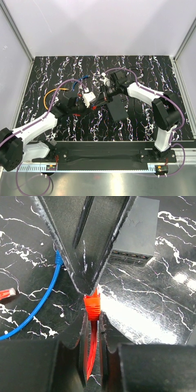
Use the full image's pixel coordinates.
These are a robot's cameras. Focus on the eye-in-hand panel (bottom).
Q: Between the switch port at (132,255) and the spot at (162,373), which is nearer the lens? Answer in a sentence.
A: Of the spot at (162,373) and the switch port at (132,255), the lower depth value goes to the spot at (162,373).
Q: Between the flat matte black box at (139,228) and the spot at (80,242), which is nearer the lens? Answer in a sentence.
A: Of the spot at (80,242) and the flat matte black box at (139,228), the lower depth value goes to the spot at (80,242).
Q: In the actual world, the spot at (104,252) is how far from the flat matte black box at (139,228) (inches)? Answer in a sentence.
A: The spot at (104,252) and the flat matte black box at (139,228) sit about 7.3 in from each other.
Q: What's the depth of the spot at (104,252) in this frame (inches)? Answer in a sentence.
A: The estimated depth of the spot at (104,252) from the camera is 3.9 in.
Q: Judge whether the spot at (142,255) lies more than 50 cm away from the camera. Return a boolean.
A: False
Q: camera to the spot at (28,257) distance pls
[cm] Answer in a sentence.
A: The spot at (28,257) is at a depth of 26.5 cm.
